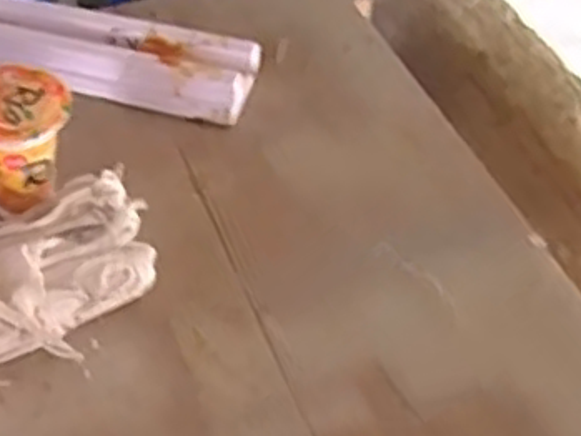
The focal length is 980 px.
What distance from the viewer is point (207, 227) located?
0.669m

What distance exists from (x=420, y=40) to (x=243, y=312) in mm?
731

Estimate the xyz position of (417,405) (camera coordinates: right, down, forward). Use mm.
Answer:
(73, 110, 596)

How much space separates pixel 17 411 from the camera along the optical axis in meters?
0.566

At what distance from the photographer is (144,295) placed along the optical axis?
24.34 inches

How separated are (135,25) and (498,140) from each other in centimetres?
55.1

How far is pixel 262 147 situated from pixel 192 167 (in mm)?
60

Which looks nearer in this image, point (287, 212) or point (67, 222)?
point (67, 222)

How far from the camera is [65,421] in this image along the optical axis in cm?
56.6

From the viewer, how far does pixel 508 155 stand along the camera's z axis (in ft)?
3.832

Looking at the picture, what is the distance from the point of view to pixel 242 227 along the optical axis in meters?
0.675

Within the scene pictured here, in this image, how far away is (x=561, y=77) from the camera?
113.3cm

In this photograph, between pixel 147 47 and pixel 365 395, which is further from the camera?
pixel 147 47

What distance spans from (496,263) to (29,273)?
1.009 feet

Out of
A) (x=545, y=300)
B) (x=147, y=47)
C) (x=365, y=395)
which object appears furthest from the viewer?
(x=147, y=47)

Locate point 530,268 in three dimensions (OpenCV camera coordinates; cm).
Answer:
(15.6, 3.3, 67.7)

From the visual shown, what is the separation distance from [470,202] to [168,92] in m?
0.232

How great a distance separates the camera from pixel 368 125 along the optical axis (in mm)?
762

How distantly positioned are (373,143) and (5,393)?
332 millimetres

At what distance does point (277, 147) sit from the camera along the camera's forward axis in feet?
2.417

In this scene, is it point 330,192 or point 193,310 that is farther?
point 330,192

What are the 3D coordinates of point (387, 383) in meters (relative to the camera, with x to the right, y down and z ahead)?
(0.056, 0.098, 0.602)

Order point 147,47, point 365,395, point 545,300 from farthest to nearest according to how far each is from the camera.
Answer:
point 147,47, point 545,300, point 365,395
